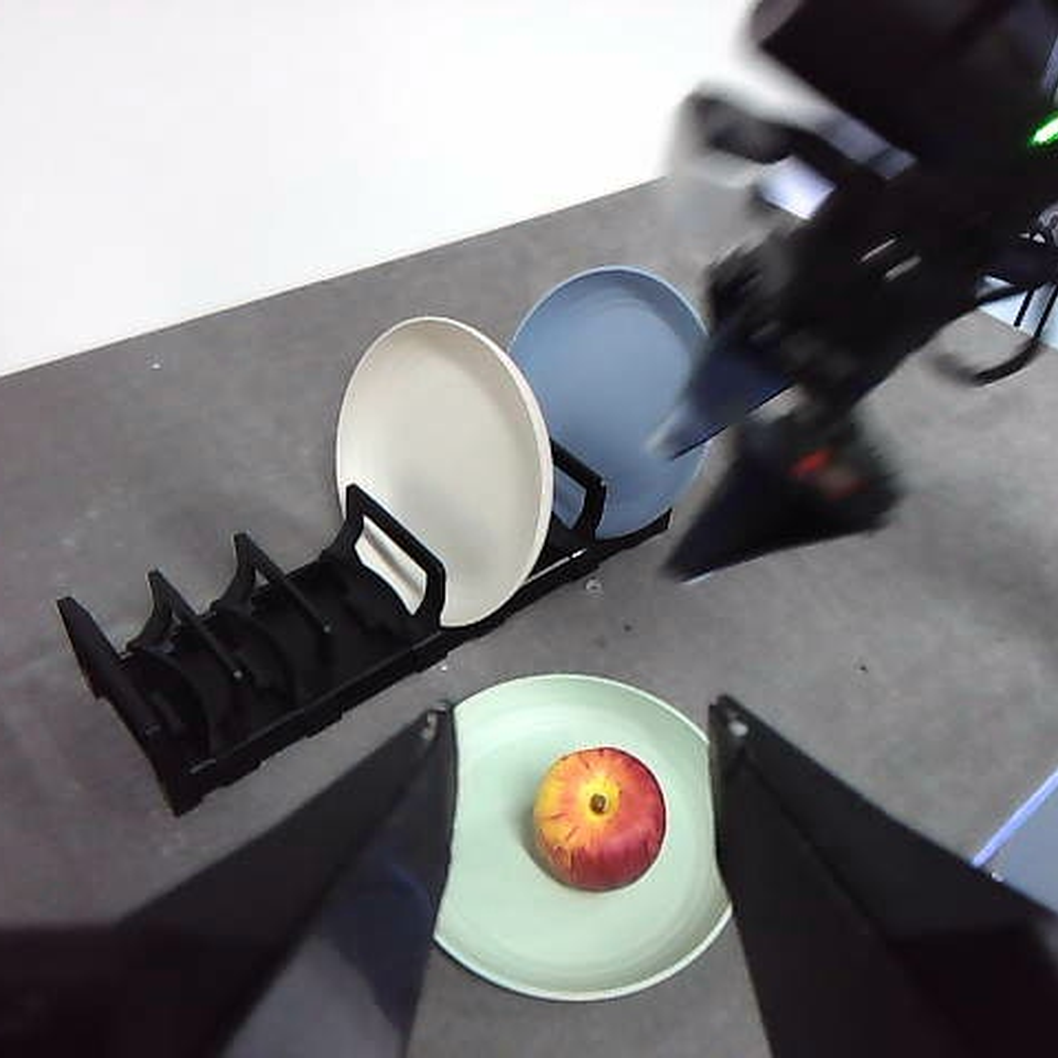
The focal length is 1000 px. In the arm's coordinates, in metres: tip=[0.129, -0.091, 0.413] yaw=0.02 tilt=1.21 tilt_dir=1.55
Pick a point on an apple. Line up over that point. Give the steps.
Apple: pixel (600, 816)
Where the gripper would land: below the image
Gap right in the image ≈ 0.038 m
Gap up in the image ≈ 0.209 m
Image right, in the arm's axes = (cos(yaw), sin(yaw)) = (cos(0.02), sin(0.02)) = (1.000, 0.020)
Image up, in the arm's axes = (-sin(yaw), cos(yaw)) = (-0.020, 1.000)
Move = gap right × image right + gap up × image up = 0.038 × (1.000, 0.020) + 0.209 × (-0.020, 1.000) = (0.034, 0.210) m
Target = tip + move = (0.129, -0.091) + (0.034, 0.210) = (0.163, 0.119) m
Length of the move = √(0.034² + 0.210²) = 0.213 m
Lined up before the move (within 0.02 m)? 0.213 ≥ 0.02, so no
